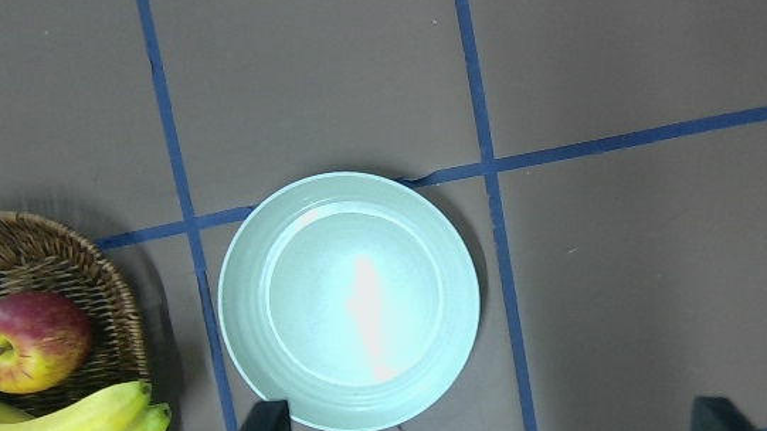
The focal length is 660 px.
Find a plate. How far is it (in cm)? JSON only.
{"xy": [348, 295], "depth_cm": 51.5}
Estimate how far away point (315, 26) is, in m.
0.498
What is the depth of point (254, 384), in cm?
51.0
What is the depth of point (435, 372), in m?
0.511
